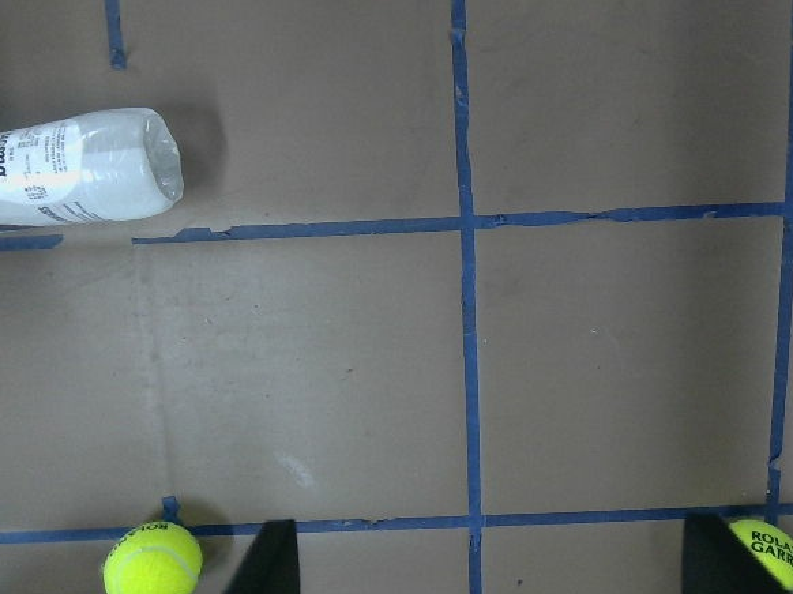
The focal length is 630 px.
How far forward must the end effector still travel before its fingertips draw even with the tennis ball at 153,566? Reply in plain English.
Still 28.0 centimetres.
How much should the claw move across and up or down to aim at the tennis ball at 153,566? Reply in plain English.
Roughly 21.9 centimetres left and 15.7 centimetres down.
